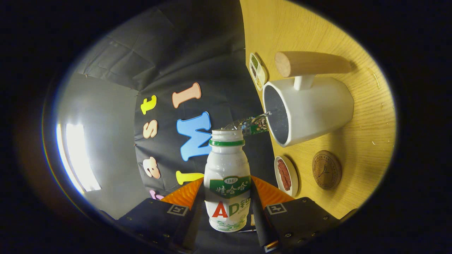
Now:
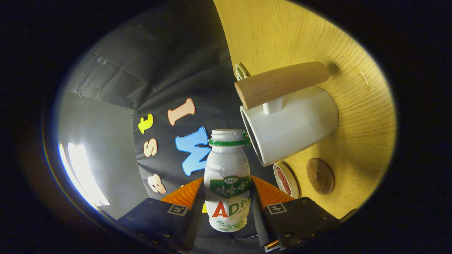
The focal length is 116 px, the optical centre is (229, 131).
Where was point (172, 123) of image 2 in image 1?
[175, 106]
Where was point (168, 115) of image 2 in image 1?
[172, 98]
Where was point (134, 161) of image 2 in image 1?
[131, 142]
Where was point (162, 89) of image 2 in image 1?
[170, 71]
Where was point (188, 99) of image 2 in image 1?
[195, 83]
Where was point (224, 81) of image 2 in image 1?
[233, 70]
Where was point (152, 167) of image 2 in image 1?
[149, 149]
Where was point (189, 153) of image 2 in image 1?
[189, 137]
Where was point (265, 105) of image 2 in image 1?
[297, 80]
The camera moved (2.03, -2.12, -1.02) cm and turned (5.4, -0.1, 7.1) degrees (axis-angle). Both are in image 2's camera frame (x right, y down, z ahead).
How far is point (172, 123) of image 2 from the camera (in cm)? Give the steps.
Match in image 1: (175, 106)
Lens distortion: too large to triangulate
Depth by eye: about 97.7 cm
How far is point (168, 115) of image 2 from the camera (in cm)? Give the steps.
Match in image 1: (172, 98)
Lens distortion: too large to triangulate
Depth by eye: about 100.4 cm
